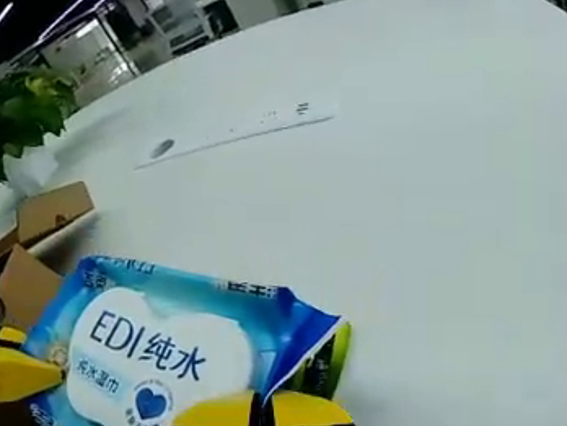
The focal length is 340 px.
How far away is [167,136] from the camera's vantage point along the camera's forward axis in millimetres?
500

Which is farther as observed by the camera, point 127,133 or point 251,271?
point 127,133

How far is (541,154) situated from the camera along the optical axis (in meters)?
0.216

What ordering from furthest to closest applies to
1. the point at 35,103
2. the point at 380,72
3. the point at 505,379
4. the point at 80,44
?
the point at 80,44 → the point at 35,103 → the point at 380,72 → the point at 505,379

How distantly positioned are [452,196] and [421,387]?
135 mm

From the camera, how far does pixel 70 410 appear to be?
13.1 cm

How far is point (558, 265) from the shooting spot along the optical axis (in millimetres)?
157

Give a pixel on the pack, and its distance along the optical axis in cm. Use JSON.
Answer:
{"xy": [171, 353], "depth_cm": 13.3}

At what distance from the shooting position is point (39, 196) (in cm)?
29.3

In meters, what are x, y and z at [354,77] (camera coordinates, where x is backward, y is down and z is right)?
(-0.402, -0.170, 0.090)

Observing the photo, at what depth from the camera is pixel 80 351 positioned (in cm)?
14.6

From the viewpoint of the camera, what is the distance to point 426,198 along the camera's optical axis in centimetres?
23.3

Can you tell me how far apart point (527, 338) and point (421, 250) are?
0.088 metres

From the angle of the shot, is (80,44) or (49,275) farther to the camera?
(80,44)

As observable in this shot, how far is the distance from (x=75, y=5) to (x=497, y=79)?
6442 millimetres

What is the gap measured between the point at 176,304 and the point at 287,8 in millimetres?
3238

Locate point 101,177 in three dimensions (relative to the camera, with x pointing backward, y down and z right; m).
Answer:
(-0.508, -0.064, -0.297)

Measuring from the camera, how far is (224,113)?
469mm
